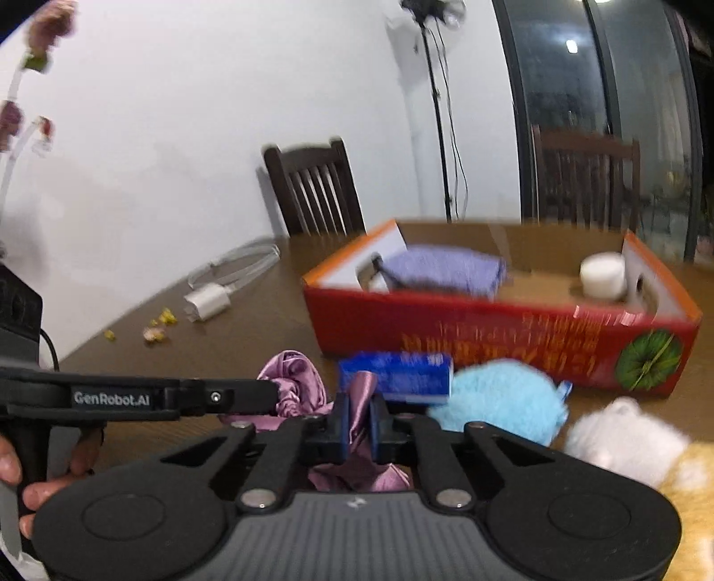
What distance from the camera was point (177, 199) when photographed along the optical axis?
604mm

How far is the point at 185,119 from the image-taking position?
564mm

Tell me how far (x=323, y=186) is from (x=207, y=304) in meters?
0.690

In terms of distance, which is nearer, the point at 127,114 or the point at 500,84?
the point at 127,114

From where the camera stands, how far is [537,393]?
6.87 inches

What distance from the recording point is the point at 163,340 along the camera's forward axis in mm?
403

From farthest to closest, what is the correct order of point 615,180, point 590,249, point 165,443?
1. point 615,180
2. point 590,249
3. point 165,443

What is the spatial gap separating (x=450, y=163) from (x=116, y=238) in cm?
166.1

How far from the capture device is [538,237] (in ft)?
1.216

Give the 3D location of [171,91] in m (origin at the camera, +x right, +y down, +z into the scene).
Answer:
(-0.409, -0.505, 0.505)

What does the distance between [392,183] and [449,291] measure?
1.354 metres

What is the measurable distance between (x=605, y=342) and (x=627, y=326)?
0.020 meters

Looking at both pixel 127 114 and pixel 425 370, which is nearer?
pixel 425 370

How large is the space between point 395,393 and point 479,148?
1780mm

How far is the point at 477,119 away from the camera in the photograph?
4.774ft

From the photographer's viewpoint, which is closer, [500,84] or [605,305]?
[605,305]

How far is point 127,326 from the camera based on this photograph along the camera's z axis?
0.475 metres

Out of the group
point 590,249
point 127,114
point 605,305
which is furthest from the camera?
point 127,114

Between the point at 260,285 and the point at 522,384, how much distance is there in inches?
16.71

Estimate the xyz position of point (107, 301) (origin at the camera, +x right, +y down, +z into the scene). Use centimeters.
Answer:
(-47.7, -4.0, 49.6)

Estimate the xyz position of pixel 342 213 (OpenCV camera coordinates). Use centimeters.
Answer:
(-5.3, -37.3, 109.7)

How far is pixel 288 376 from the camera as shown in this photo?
0.642 feet

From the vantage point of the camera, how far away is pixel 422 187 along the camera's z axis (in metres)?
1.811
